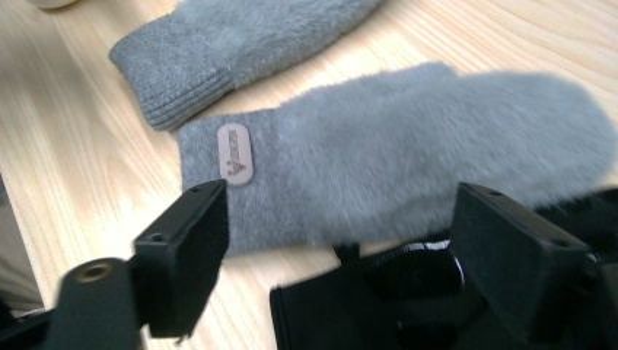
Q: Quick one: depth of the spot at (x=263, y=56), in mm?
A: 209
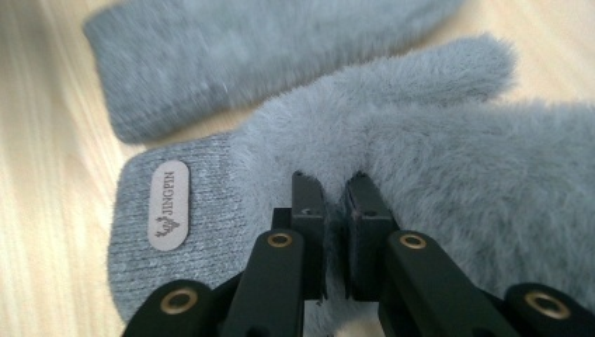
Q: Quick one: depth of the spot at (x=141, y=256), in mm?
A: 99
